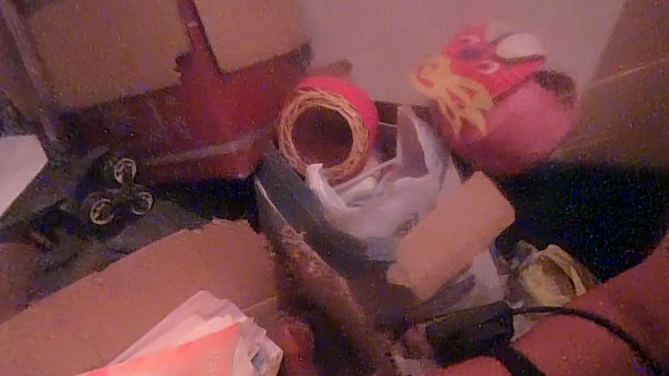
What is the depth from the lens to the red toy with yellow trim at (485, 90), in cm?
52.6
